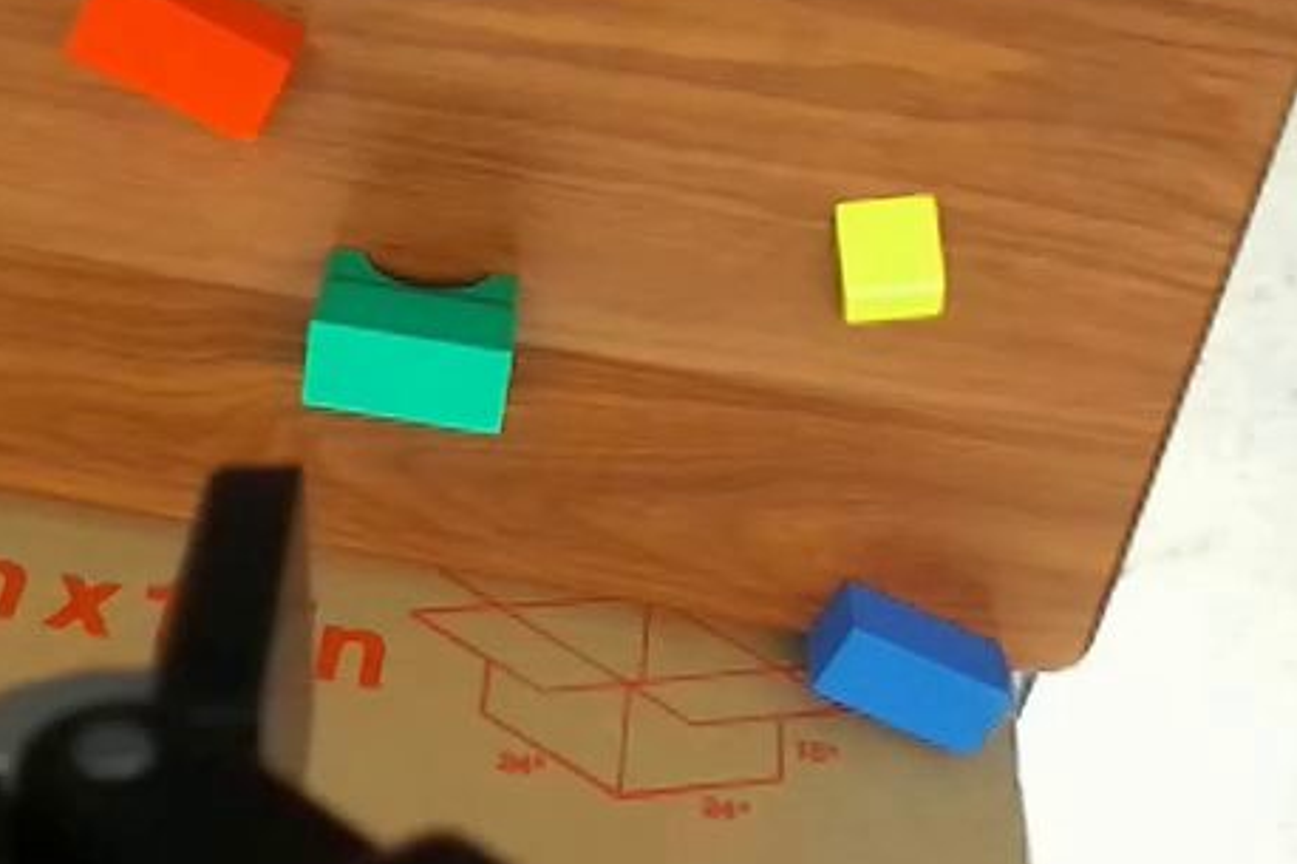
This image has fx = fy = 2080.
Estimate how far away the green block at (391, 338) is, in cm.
60.2
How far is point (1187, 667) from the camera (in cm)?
155.8
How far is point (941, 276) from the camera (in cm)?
61.9
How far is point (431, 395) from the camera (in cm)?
60.3
